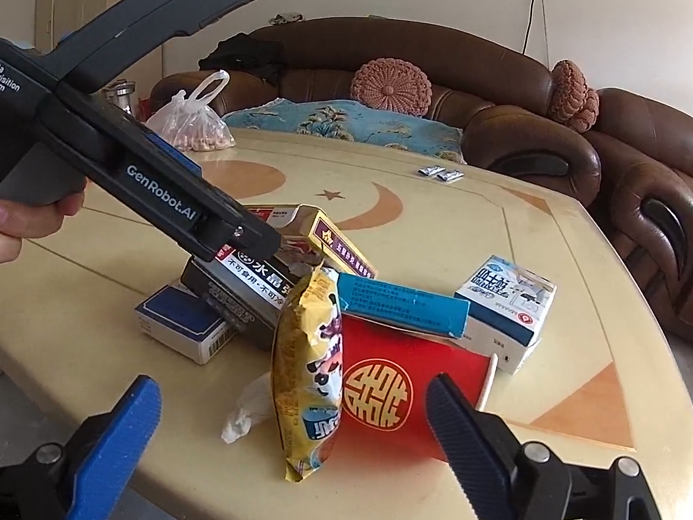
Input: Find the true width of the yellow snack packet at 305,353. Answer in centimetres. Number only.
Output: 3.0
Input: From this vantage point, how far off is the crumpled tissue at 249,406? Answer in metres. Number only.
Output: 0.173
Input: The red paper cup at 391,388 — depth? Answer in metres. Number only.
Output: 0.144
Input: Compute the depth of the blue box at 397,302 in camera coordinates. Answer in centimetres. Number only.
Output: 15.5
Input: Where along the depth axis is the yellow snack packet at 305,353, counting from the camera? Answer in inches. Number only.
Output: 5.2
